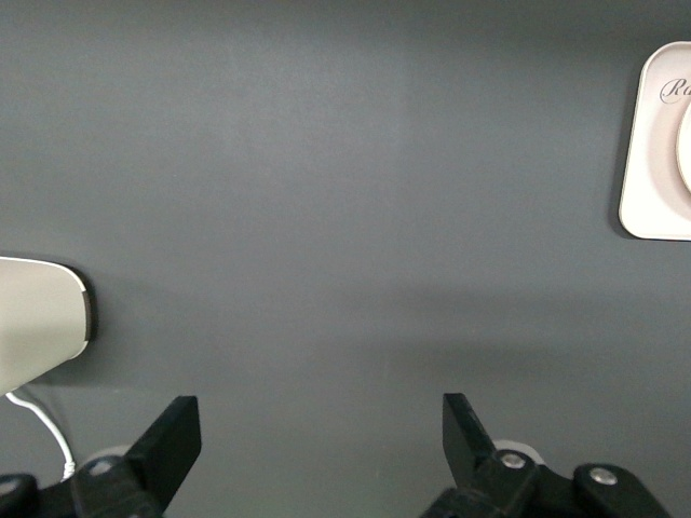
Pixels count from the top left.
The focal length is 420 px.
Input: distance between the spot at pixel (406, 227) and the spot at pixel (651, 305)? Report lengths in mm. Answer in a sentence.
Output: The vector from the spot at pixel (406, 227) to the spot at pixel (651, 305) has a length of 331 millimetres.
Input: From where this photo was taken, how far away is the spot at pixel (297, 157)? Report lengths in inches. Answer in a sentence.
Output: Seen from the camera, the spot at pixel (297, 157) lies at a depth of 20.4 inches.
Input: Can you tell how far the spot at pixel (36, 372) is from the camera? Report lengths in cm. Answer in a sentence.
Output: The camera is separated from the spot at pixel (36, 372) by 48.5 centimetres.
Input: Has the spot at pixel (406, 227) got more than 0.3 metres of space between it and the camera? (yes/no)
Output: yes
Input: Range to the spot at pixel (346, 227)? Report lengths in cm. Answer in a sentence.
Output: The distance between the lens and the spot at pixel (346, 227) is 53.2 centimetres.
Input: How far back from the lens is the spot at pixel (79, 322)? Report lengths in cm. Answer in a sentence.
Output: The estimated depth of the spot at pixel (79, 322) from the camera is 53.9 centimetres.
